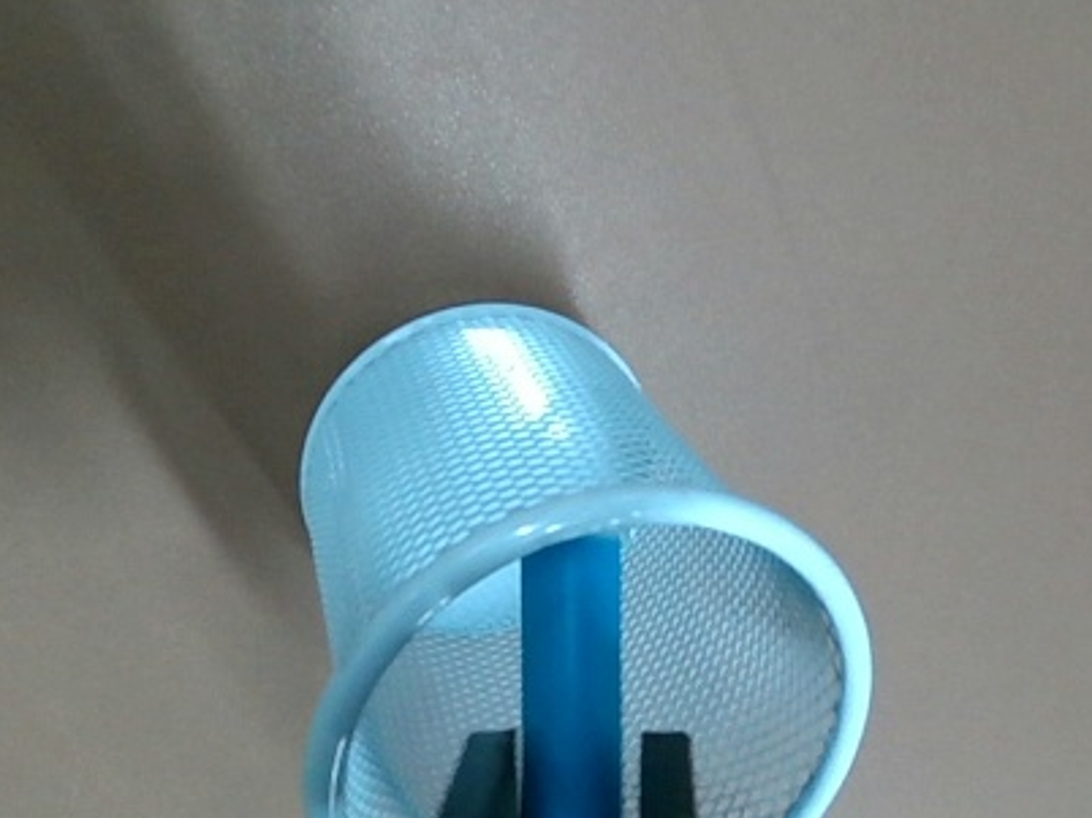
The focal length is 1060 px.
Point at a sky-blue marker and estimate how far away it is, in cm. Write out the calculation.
Position in the image: (574, 664)
Endpoints: (521, 798), (619, 795)
Apparent size = √((619 - 521)² + (798 - 795)²) = 98 px
Actual size ≈ 1.4 cm
Depth = focal length × actual size / apparent size = 1060 × 1.4 / 98 = 15.1 cm
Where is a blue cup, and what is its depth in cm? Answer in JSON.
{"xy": [438, 447], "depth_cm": 16.7}
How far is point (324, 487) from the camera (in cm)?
19.8
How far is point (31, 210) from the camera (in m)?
0.191
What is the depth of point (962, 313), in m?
0.272
